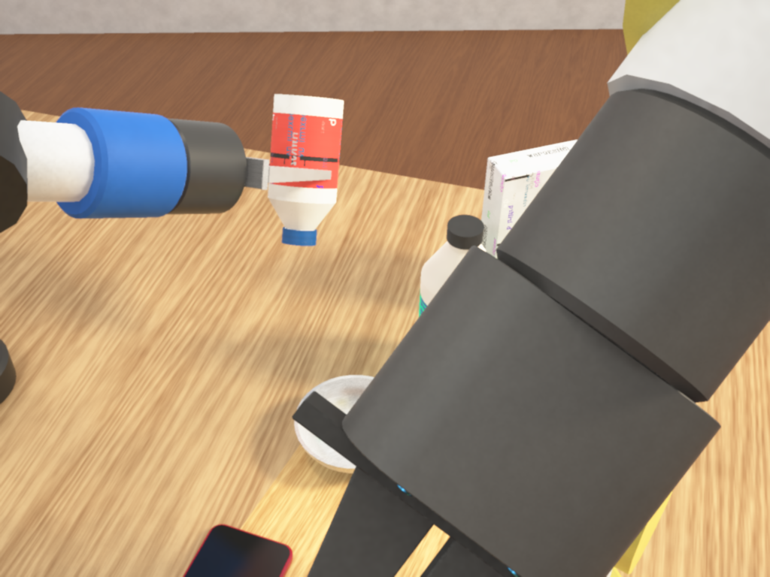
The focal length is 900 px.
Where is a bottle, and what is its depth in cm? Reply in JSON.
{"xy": [306, 148], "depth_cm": 74.1}
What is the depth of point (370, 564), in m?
0.24
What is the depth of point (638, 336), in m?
0.21
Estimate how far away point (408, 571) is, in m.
0.69
